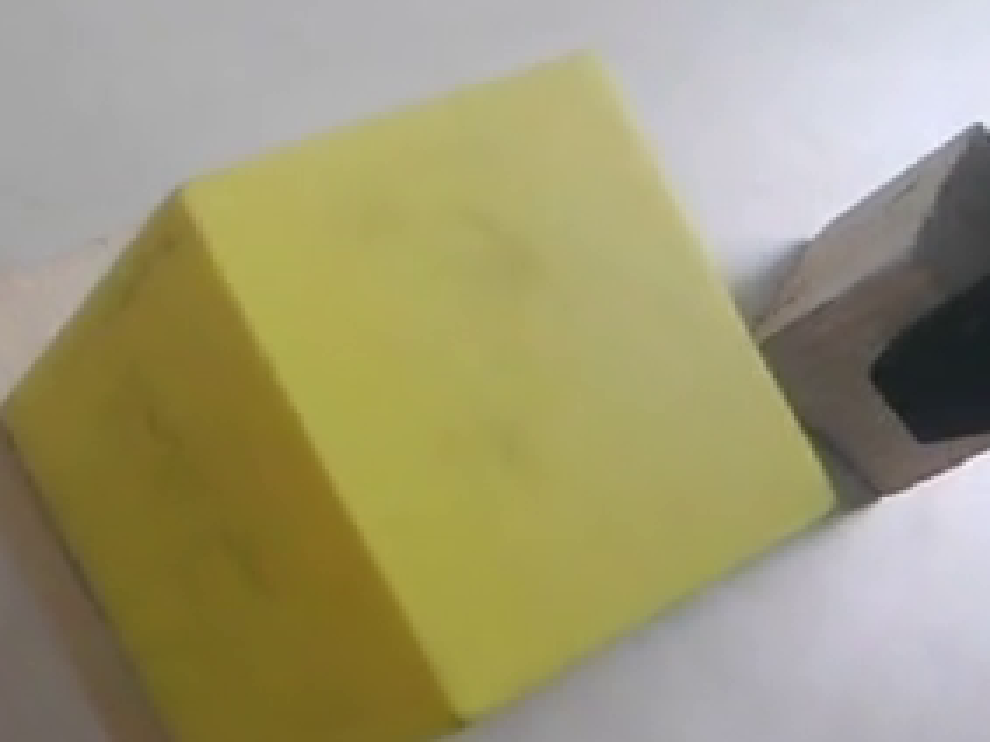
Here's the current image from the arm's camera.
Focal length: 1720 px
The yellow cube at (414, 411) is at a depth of 0.171 meters.
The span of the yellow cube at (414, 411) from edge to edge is 0.058 meters.
